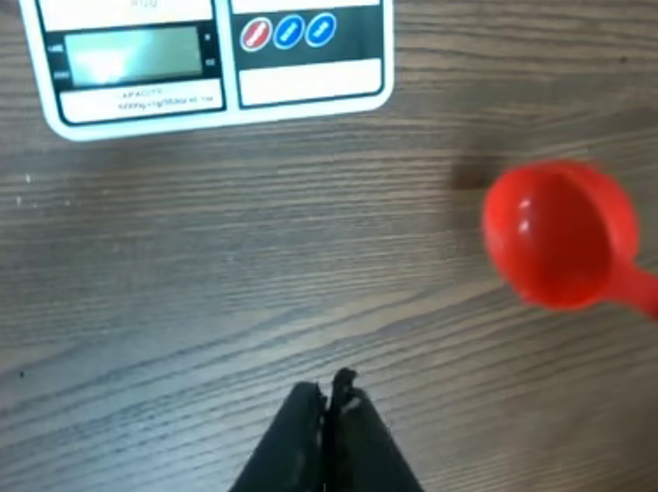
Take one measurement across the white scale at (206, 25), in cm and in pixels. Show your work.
Physical size ≈ 15.1 cm
Edges: (23, 16), (393, 16)
Apparent size = 393 − 23 = 370 px
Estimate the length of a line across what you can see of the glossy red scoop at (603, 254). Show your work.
Physical size ≈ 4.9 cm
Edges: (547, 307), (636, 224)
Apparent size = √((636 − 547)² + (307 − 224)²) = 122 px
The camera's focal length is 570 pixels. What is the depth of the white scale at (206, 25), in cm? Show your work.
Depth = focal length × physical size ÷ apparent size = 570 × 15.1 ÷ 370 = 23.3 cm
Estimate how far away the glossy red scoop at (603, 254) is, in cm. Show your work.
Depth = focal length × physical size ÷ apparent size = 570 × 4.9 ÷ 122 = 22.9 cm
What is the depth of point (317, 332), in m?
0.30
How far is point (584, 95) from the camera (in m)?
0.31
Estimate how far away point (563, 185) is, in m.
0.23
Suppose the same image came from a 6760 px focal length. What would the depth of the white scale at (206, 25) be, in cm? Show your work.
Depth = focal length × physical size ÷ apparent size = 6760 × 15.1 ÷ 370 = 275.9 cm
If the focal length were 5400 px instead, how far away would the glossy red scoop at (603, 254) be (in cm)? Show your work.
Depth = focal length × physical size ÷ apparent size = 5400 × 4.9 ÷ 122 = 216.9 cm
